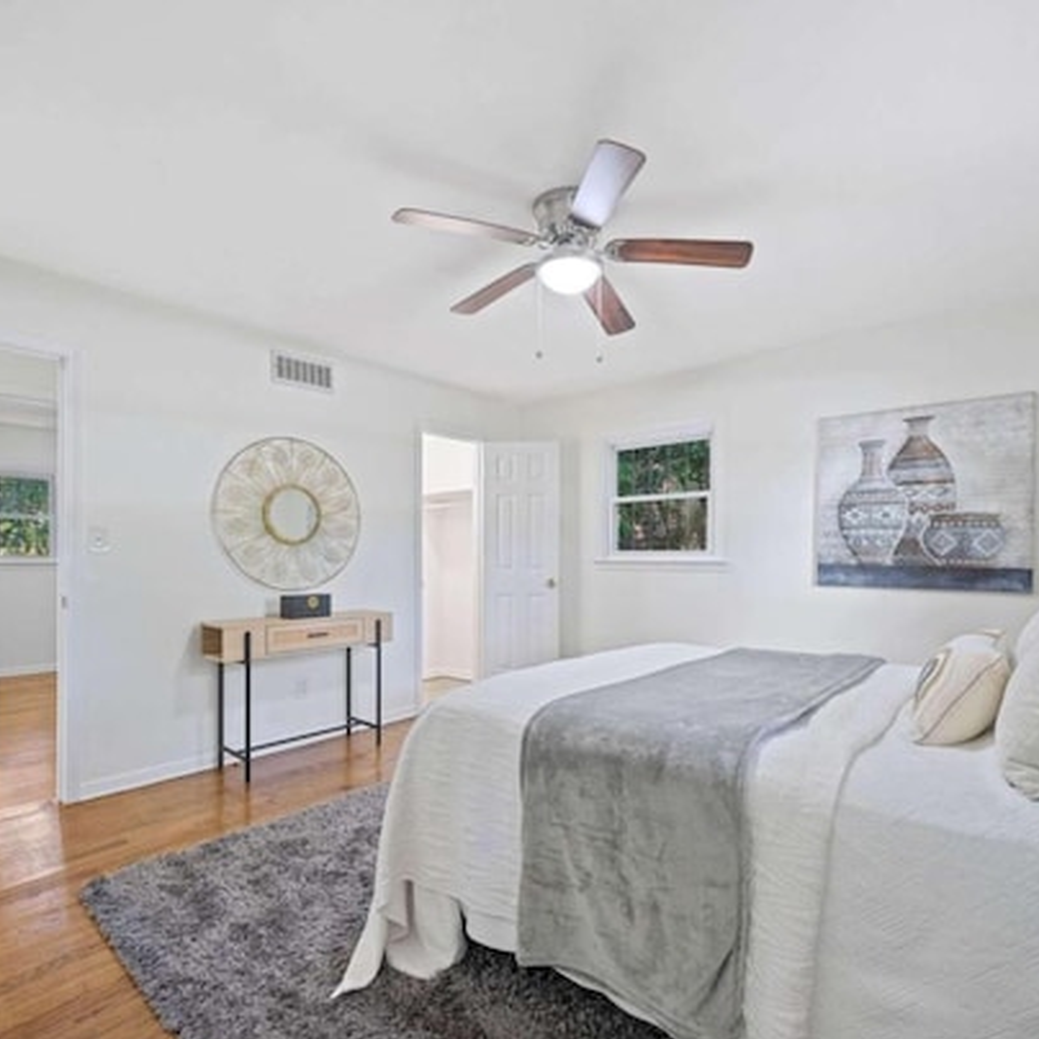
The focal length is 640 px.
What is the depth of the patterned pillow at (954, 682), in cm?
150.0
